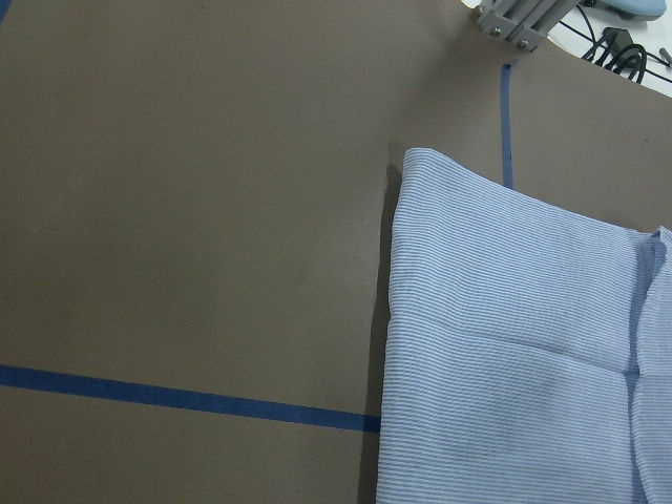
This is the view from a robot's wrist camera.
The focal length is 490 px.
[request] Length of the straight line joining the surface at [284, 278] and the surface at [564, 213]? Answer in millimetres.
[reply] 260 millimetres
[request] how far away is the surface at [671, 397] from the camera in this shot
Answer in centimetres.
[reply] 38 centimetres
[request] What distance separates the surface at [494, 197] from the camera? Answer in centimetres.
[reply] 40 centimetres
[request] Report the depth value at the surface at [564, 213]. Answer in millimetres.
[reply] 424 millimetres
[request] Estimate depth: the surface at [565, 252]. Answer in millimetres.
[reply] 408 millimetres
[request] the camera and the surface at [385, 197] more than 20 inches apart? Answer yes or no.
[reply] no
